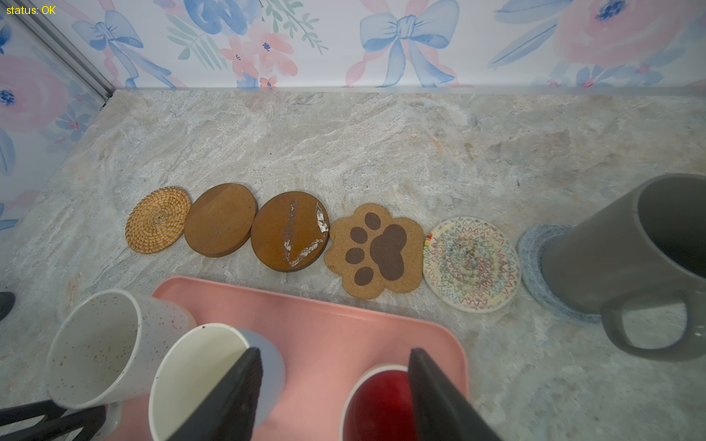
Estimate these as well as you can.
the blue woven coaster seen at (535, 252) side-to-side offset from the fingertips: right: 228 millimetres
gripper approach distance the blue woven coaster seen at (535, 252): 180 millimetres
